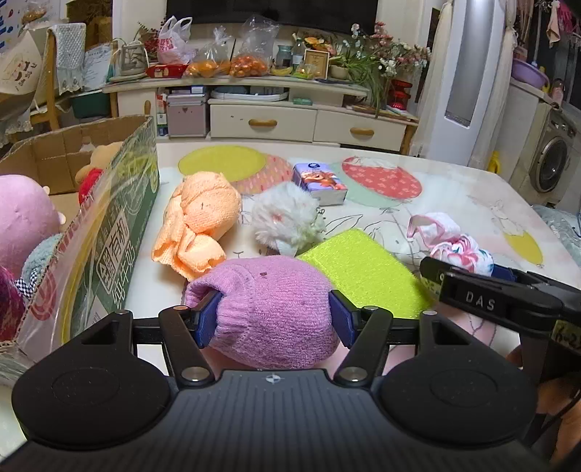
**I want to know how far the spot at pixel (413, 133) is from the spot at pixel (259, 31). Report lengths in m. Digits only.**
0.929

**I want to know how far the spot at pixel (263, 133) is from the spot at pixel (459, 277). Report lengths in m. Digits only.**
1.228

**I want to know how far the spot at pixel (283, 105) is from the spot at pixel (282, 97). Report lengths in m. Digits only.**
0.056

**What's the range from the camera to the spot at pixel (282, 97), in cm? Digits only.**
114.8

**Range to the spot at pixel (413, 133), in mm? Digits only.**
1219

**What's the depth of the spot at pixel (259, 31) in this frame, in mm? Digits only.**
1031

